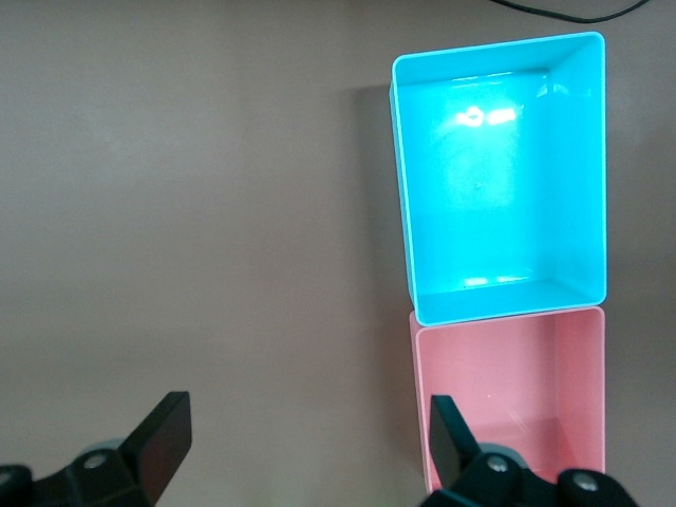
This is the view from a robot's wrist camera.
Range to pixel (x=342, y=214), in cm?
58.4cm.
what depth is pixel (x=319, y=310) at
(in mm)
607mm.
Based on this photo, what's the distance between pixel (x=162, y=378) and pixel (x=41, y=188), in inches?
12.7in.
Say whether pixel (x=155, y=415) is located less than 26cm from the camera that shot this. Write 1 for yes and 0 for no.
1
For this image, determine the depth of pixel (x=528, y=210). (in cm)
58.8cm.
